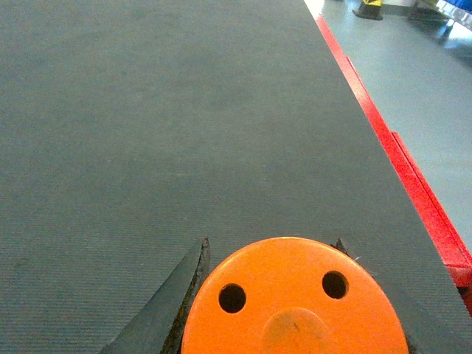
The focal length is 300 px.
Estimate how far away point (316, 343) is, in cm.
6.0
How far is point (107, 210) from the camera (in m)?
0.295
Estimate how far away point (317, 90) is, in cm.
52.5
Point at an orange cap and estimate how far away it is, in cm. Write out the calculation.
Position in the image: (287, 294)
Edge pixels: (197, 295), (385, 295)
Apparent size = 385 - 197 = 188 px
Real size ≈ 4.2 cm
Depth = focal length · real size / apparent size = 300 · 4.2 / 188 = 6.7 cm
